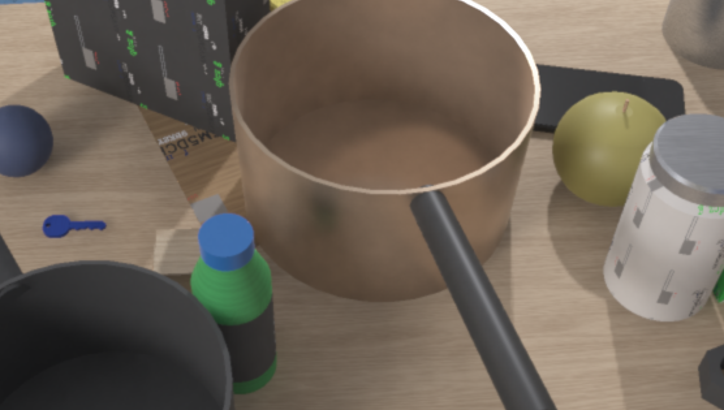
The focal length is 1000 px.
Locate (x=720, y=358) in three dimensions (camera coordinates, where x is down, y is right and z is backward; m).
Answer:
(0.095, 0.221, -0.633)

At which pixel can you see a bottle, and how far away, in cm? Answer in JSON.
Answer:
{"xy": [237, 298], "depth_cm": 55.3}

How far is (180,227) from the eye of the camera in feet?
2.336

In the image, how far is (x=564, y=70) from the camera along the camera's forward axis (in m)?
0.815

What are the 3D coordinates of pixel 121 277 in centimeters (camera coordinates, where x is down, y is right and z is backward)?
(4.3, -14.0, -58.0)

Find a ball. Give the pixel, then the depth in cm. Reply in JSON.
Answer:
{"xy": [14, 141], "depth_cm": 70.0}

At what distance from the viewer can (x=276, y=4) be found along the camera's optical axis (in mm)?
811

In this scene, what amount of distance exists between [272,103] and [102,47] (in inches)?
5.51

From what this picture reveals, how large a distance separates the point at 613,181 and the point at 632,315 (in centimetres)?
9.0

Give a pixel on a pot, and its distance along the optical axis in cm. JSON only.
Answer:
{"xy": [392, 125], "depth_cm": 77.7}

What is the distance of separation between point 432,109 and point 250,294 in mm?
288

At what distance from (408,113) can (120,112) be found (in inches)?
8.94

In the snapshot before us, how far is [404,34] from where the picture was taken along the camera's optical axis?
74.4 centimetres

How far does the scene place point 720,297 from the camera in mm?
679

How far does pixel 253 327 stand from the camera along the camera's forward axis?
0.576 metres

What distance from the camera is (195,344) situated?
0.594 metres

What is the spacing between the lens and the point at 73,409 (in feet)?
2.010
